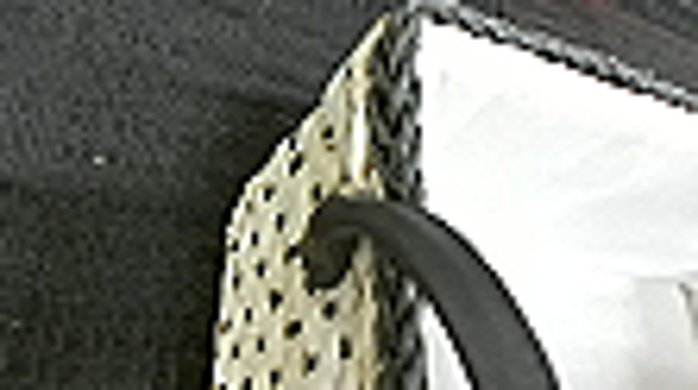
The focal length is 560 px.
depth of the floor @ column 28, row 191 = 283 mm
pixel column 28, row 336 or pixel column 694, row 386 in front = pixel column 28, row 336
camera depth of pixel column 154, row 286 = 296 mm
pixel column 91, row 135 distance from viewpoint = 303 mm
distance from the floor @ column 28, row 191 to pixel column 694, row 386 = 452 mm
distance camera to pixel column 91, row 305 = 281 mm
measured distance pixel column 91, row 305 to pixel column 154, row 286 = 30 mm
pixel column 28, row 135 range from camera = 290 mm
